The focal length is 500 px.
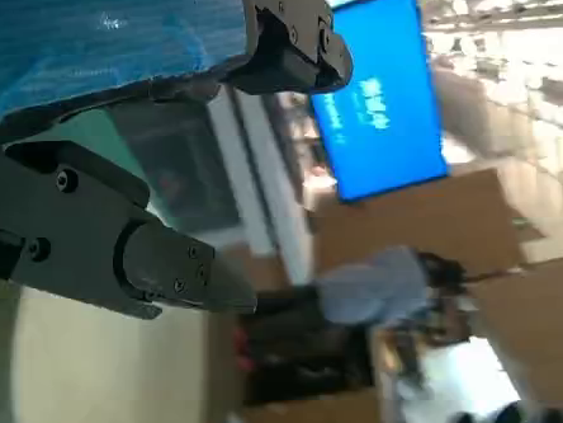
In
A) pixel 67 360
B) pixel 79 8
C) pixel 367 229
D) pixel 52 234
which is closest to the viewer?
pixel 79 8

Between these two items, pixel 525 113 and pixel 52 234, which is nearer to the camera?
pixel 52 234

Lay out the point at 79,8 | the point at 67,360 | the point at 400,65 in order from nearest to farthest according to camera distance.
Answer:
the point at 79,8 < the point at 67,360 < the point at 400,65

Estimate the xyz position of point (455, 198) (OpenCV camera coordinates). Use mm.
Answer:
(1467, -111, 4248)

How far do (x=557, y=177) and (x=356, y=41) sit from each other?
13.151 feet

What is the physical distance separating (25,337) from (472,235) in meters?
3.968

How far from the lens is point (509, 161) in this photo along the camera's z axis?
4972 mm

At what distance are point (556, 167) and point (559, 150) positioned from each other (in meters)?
0.179

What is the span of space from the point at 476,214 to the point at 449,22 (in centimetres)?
187.8

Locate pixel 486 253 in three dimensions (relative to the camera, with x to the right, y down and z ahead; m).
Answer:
(1.526, 0.309, 3.790)

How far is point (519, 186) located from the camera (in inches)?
191.44

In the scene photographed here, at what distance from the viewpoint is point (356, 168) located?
1.586 meters

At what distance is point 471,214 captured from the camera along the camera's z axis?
4.090 m

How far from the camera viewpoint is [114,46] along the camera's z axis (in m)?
0.058

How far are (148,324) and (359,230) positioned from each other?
385.4 cm

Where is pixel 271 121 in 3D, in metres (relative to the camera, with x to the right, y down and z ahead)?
(-0.027, -0.253, 1.386)

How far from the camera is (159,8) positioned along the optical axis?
0.204 feet

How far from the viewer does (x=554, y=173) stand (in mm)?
4673

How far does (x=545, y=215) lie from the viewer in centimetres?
462.5

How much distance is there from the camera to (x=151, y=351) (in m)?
0.451

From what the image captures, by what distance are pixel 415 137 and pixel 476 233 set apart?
2669 mm

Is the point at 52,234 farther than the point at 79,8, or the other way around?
the point at 52,234

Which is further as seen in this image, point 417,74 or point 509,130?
point 509,130
